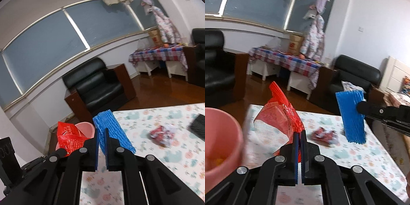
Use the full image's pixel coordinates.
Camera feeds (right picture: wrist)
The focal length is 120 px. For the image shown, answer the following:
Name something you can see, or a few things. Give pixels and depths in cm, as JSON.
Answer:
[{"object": "red plastic bag", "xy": [278, 114], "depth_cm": 13.5}, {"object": "checked side table", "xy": [286, 61], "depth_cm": 170.6}, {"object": "floral tablecloth table", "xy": [353, 154], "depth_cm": 35.0}]

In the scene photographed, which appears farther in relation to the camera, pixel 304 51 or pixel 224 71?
pixel 304 51

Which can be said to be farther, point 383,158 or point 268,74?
point 268,74

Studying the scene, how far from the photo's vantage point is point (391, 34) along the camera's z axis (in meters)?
1.524

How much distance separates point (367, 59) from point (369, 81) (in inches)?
16.65

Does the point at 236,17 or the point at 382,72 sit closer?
the point at 236,17

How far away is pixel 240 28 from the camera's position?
4.571 ft

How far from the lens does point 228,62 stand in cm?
101.6

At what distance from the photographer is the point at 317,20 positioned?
165.0cm

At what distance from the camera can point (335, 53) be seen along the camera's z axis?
2005 millimetres

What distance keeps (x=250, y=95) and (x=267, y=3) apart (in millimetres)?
1691

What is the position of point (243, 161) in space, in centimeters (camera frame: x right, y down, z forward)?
(-13.6, 12.9, 21.8)

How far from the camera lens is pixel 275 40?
182.7cm

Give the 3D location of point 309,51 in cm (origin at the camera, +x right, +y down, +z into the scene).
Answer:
(4.6, -82.6, 186.4)

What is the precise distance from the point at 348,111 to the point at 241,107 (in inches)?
49.04

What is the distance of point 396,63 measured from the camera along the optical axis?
155.1cm

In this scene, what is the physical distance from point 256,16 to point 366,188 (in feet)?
7.517

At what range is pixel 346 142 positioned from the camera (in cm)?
40.0
